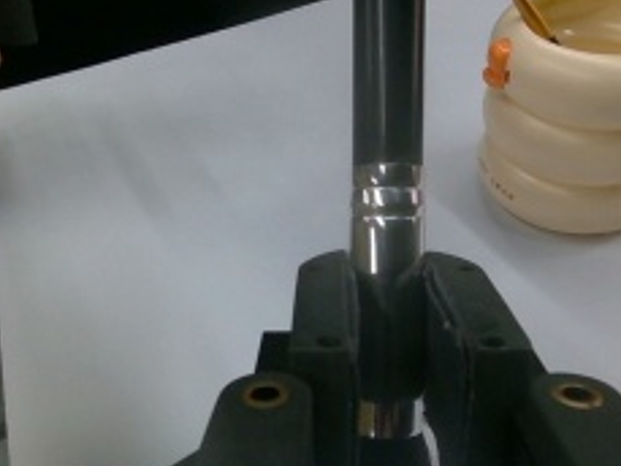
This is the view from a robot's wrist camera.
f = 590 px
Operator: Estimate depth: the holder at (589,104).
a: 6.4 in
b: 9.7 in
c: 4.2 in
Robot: b: 9.7 in
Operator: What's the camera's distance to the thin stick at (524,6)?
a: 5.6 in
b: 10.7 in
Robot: b: 10.7 in
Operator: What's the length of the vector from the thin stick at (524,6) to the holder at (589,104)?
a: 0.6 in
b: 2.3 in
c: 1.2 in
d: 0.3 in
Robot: b: 2.3 in
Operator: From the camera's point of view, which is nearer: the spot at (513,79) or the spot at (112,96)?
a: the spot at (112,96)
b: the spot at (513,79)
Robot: b: the spot at (513,79)
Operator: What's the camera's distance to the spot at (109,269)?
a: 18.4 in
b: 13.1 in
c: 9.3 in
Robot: b: 13.1 in
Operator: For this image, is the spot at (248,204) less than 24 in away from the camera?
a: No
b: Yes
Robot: b: Yes
